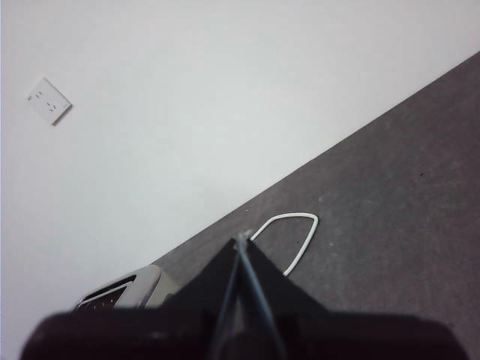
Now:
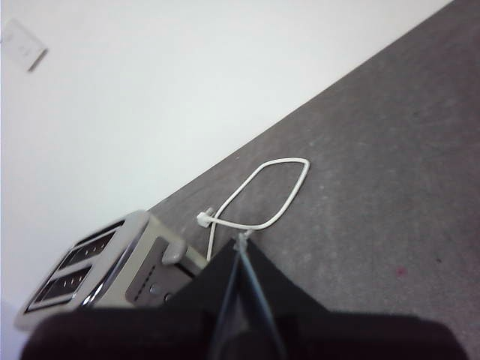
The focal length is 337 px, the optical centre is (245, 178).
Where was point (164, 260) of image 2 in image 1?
hidden
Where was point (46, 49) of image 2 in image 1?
[72, 105]
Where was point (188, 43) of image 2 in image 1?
[204, 103]
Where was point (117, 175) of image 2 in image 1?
[128, 224]
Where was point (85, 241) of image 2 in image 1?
[93, 295]
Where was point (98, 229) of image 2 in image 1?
[107, 284]
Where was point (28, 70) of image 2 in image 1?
[52, 124]
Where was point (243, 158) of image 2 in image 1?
[252, 211]
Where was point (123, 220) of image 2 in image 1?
[134, 275]
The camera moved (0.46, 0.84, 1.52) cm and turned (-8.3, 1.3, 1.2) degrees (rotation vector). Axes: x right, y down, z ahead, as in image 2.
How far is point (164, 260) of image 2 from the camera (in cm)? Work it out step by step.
Same point in image 1: hidden, so can't triangulate
Estimated depth ≈ 38.0 cm
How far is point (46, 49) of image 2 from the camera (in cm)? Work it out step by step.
Same point in image 1: (72, 105)
Lens distortion: small
With the camera's turn undone = (72, 105) rotated by (8.3, -1.3, -1.2) degrees = (52, 55)
Shift in x = 52 - 46 = 6 px, too small to triangulate
Estimated depth ≈ 75.2 cm
